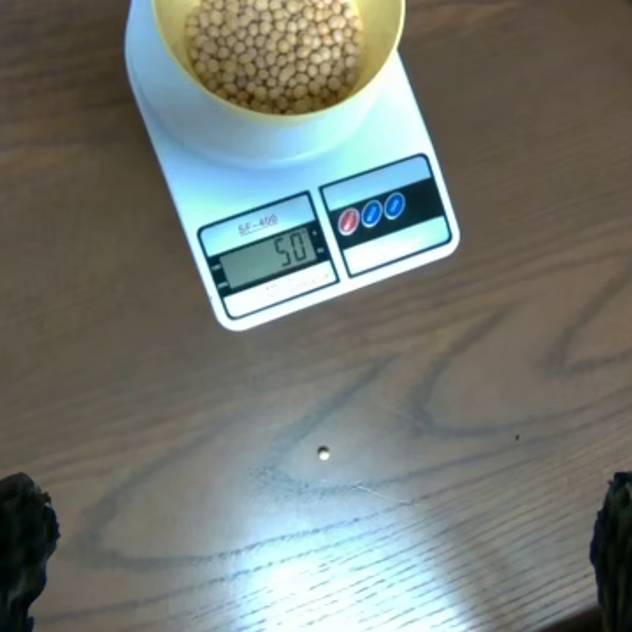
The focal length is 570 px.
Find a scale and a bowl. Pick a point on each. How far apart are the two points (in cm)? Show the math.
Scale: pixel (315, 209), depth ≈ 32.9 cm
Bowl: pixel (381, 37), depth ≈ 29.1 cm
Offset in the image plane ≈ 8.9 cm
Depth offset = 32.9 - 29.1 = 3.8 cm
Straight-line distance = sqrt(offset in the image plane^2 + depth offset^2) = sqrt(8.9^2 + 3.8^2) = 9.7 cm
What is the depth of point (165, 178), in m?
0.32
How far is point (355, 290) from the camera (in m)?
0.35
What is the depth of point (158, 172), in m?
0.34
